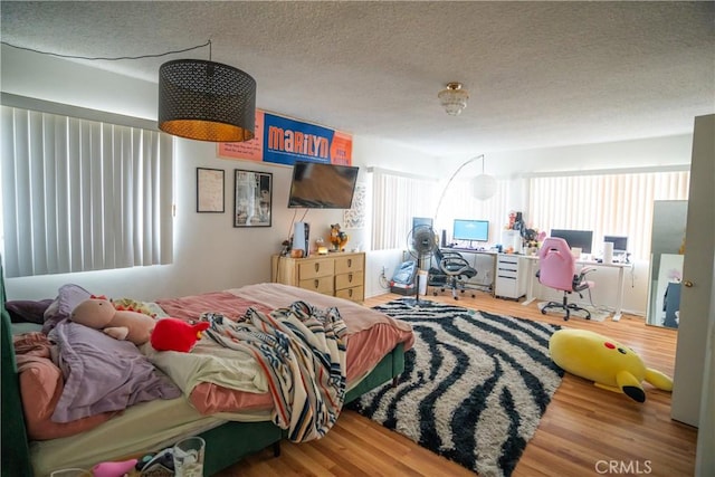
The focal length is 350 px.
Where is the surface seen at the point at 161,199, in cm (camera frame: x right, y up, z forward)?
(-179, 36, 324)

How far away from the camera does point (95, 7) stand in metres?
1.94

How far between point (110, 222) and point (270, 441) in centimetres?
228

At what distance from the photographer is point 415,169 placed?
20.7 feet

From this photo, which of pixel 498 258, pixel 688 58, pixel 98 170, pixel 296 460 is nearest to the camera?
pixel 296 460

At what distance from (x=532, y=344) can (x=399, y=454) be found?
7.42ft

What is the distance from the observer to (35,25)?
2158mm

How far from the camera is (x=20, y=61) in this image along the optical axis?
2.52 metres

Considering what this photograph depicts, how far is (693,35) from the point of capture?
2.10m

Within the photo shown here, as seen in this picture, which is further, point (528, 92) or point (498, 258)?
point (498, 258)

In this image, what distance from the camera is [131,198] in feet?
10.0

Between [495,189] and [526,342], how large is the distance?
2.67 m

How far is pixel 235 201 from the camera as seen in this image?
3.83m

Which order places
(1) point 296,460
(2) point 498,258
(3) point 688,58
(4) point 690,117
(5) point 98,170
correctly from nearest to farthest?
(1) point 296,460, (3) point 688,58, (5) point 98,170, (4) point 690,117, (2) point 498,258

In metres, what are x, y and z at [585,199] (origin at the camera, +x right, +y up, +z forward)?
(3.42, 0.59, 5.31)

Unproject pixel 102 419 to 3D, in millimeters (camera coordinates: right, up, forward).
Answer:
(-973, -690, 1352)

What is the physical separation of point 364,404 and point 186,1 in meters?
2.65

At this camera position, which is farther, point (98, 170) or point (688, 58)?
point (98, 170)

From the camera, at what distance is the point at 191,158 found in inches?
136

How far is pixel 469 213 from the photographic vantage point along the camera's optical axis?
21.3ft

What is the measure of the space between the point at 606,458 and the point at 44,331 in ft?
10.3

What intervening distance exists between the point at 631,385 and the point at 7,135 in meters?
4.73
